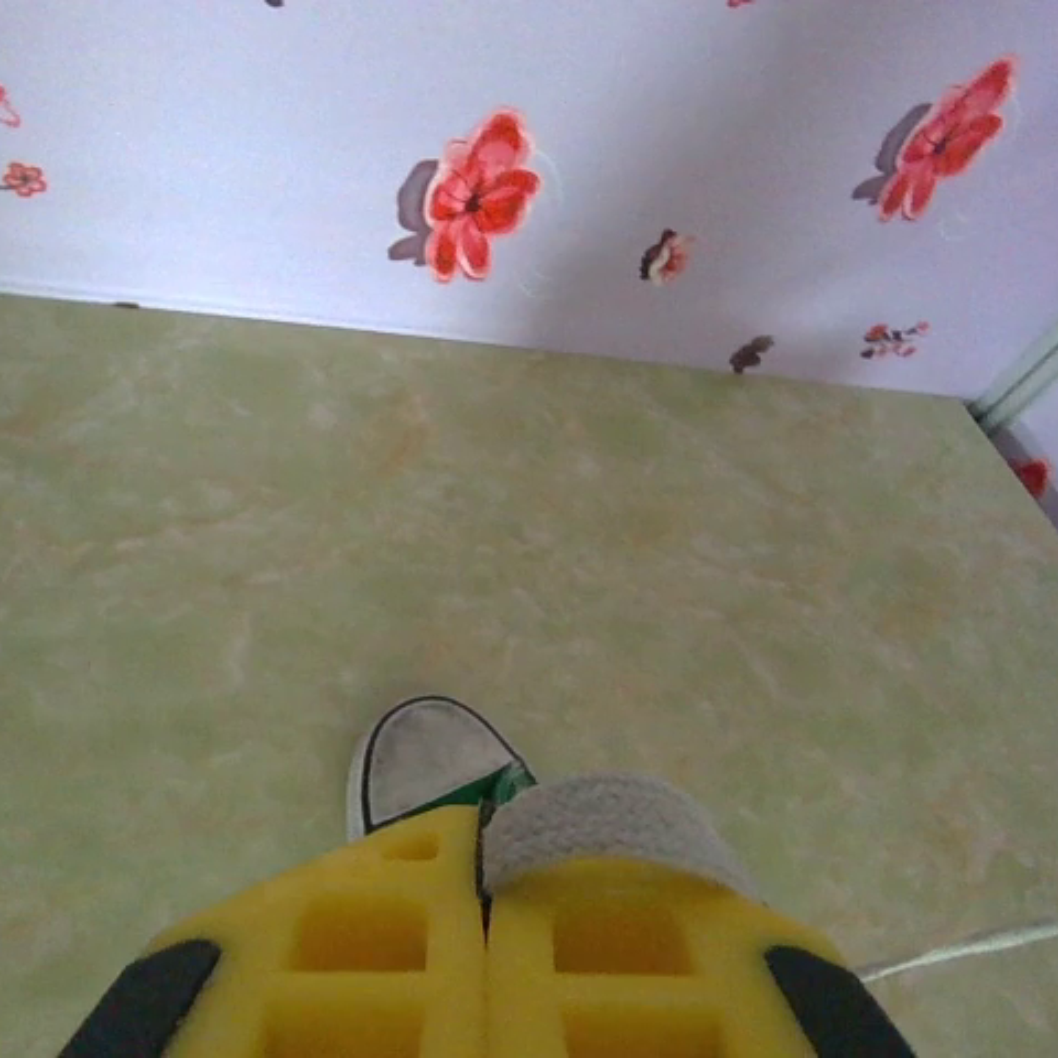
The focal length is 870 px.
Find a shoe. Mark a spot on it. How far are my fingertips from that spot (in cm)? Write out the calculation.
Where the fingertips would meet: pixel (488, 799), depth ≈ 9.5 cm
Shoe: pixel (430, 754), depth ≈ 42.0 cm
Ahead = object depth − fingertip depth = 42.0 − 9.5 = 32.5 cm
Right of the fingertips ≈ -2.4 cm
Down from the fingertips ≈ 8.0 cm
Distance = √(ahead² + right² + down²) = √(32.5² + (-2.4)² + 8.0²) = 33.6 cm
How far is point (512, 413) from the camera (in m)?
0.608
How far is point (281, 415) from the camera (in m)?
0.533
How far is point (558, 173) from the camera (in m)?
0.547
